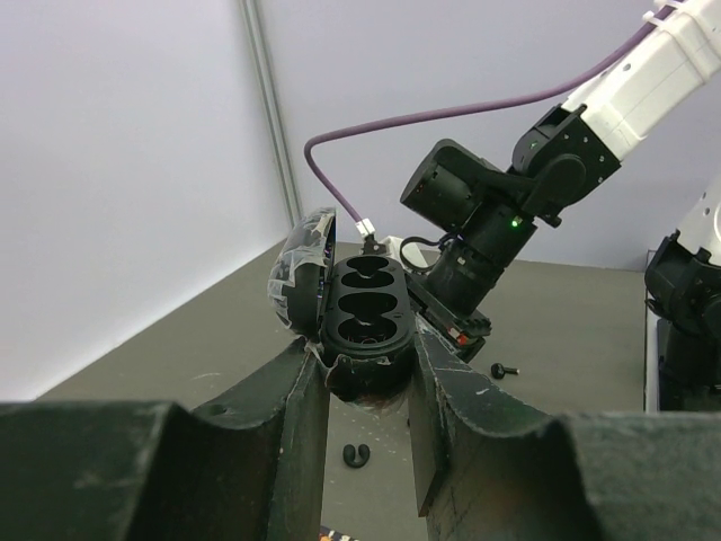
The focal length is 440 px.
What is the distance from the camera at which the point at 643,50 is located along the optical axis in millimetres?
323

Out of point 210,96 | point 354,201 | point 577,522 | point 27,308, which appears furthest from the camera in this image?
point 354,201

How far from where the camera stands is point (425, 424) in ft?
0.295

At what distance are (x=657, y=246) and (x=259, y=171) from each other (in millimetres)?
768

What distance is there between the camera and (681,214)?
2.214 ft

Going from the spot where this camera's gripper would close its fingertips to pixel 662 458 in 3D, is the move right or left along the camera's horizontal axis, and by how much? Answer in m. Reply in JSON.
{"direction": "right", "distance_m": 0.021}

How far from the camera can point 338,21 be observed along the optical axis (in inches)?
31.67

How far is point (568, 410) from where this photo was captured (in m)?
0.454

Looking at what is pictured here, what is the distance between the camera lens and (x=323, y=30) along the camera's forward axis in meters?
0.826

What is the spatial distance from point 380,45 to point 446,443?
0.841 meters

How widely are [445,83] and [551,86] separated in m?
0.174

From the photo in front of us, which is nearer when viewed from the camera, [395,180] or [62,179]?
[62,179]

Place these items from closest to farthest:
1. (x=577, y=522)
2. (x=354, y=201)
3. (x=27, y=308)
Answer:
(x=577, y=522) < (x=27, y=308) < (x=354, y=201)

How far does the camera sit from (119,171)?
2.268ft

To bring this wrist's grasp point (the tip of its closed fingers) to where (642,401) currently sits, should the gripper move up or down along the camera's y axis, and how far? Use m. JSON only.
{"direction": "down", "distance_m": 0.116}

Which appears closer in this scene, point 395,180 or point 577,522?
point 577,522

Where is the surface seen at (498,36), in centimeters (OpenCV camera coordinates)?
(20.9, -37.0, 68.9)

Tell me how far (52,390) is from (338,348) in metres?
0.675

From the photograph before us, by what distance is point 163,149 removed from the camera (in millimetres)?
753

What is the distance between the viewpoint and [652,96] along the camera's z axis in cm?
32.7

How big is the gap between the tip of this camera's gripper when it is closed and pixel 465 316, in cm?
28.0

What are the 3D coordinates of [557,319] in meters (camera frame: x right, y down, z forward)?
(0.262, 0.066, 0.602)

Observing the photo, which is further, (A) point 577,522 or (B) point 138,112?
(B) point 138,112

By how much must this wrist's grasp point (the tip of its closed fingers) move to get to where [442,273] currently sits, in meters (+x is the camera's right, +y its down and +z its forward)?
(0.070, -0.017, 0.263)

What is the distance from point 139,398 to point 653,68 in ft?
2.110

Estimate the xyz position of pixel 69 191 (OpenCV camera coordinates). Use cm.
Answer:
(-43.1, -11.6, 63.1)

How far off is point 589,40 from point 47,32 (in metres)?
0.754
